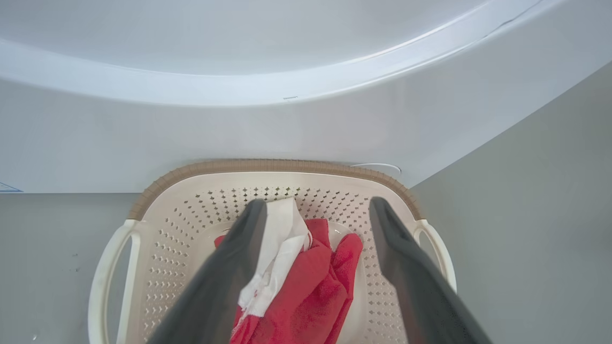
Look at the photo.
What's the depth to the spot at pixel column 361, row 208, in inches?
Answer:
11.4 inches
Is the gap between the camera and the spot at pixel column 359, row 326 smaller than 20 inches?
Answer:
Yes
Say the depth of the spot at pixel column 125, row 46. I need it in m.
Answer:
0.168 metres
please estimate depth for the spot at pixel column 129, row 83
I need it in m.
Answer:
0.184 metres
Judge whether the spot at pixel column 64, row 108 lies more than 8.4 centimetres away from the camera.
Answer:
Yes
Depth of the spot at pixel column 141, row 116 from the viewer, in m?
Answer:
0.207 metres
